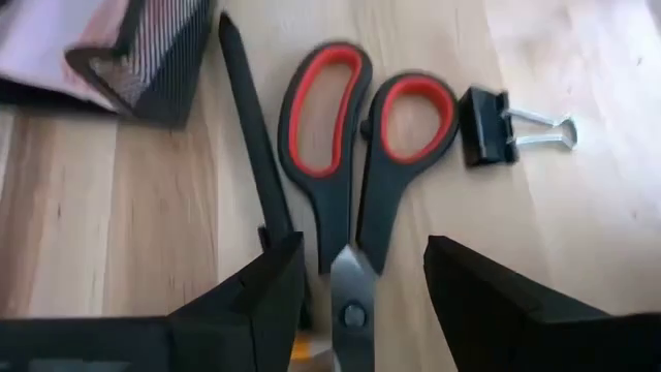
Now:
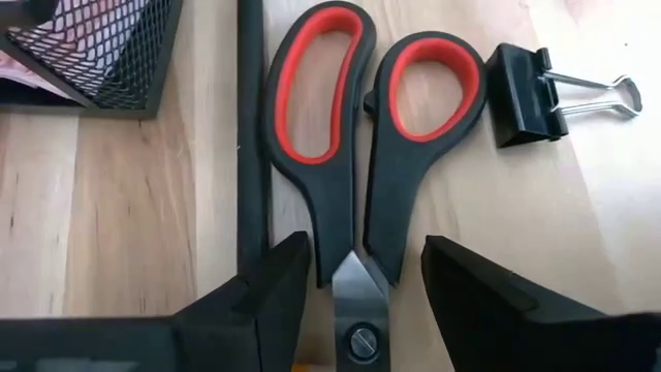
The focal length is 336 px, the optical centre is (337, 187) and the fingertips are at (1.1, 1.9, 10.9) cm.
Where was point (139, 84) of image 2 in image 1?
[172, 98]
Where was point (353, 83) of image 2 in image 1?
[353, 109]
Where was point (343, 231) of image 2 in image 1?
[340, 232]
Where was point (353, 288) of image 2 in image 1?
[347, 275]
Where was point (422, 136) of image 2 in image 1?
[406, 157]
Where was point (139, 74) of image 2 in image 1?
[173, 90]
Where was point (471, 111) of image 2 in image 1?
[446, 138]
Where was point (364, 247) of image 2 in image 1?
[356, 244]
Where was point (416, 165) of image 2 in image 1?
[400, 180]
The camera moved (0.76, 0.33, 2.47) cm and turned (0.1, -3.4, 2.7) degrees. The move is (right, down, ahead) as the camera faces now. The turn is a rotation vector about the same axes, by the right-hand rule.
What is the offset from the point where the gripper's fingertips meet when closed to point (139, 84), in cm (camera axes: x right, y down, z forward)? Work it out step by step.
Same point in image 1: (172, 98)
Lens distortion: small
With the camera's turn undone = (172, 98) rotated by (-0.1, 3.4, -2.7) degrees = (192, 108)
Parallax in x = 192 - 139 = 53 px
Pixels from centre = 192 - 337 = -145 px
Depth = (focal length × move right - pixels from centre × move ahead) / parallax = (336 × 0.76 - (-145) × 2.47) / 53 = (255.36 - (-358.15)) / 53 = 613.51 / 53 = 11.6 cm
Right of the camera = (x - centre x) × depth / focal length = (139 - 337) × 11.6 / 336 = -6.8 cm
Down from the camera = (y - centre y) × depth / focal length = (84 - 187) × 11.6 / 336 = -3.6 cm
Offset = (right, down, depth) - fingertips = (-6.8, -3.6, 11.6) - (1.1, 1.9, 10.9) = (-7.9, -5.5, 0.7) cm
If I closed now, would that point be between the fingertips? no
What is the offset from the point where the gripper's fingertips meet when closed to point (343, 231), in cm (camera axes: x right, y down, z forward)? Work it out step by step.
Same point in image 1: (340, 232)
Lens distortion: small
With the camera's turn undone = (340, 232) rotated by (-0.1, 3.4, -2.7) degrees = (362, 232)
Parallax in x = 362 - 343 = 19 px
Pixels from centre = 362 - 337 = 25 px
Depth = (focal length × move right - pixels from centre × move ahead) / parallax = (336 × 0.76 - 25 × 2.47) / 19 = (255.36 - 61.75) / 19 = 193.61 / 19 = 10.2 cm
Right of the camera = (x - centre x) × depth / focal length = (343 - 337) × 10.2 / 336 = 0.2 cm
Down from the camera = (y - centre y) × depth / focal length = (231 - 187) × 10.2 / 336 = 1.3 cm
Offset = (right, down, depth) - fingertips = (0.2, 1.3, 10.2) - (1.1, 1.9, 10.9) = (-0.9, -0.6, -0.7) cm
If I closed now, would that point be between the fingertips? yes
